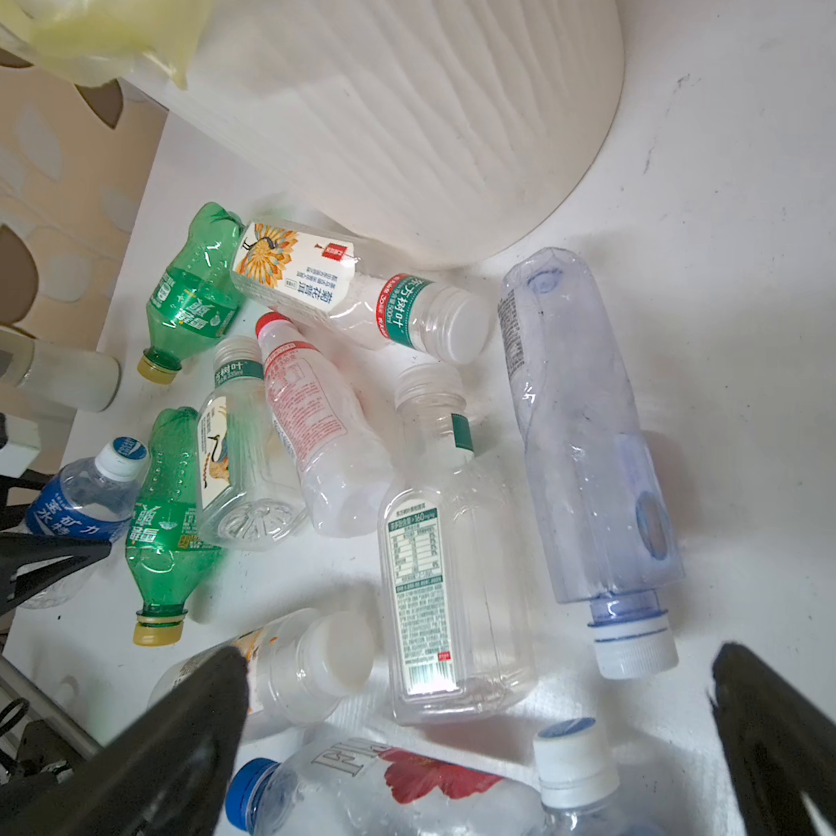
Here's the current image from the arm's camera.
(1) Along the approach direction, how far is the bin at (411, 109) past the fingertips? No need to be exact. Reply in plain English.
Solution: Moving straight along its axis, the tool tip reaches the level of the bin at (411, 109) after 7 inches.
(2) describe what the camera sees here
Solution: Empty plastic drink bottles, some clear and some green, lie scattered on a white surface beside a large white container, with dark gripper parts at the edges.
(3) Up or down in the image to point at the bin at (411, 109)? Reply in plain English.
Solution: For pointing at the bin at (411, 109), the required shift in the wrist image is up.
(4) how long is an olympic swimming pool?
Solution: An Olympic swimming pool is 50 metres long.
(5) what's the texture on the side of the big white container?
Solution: wavy raised ridges
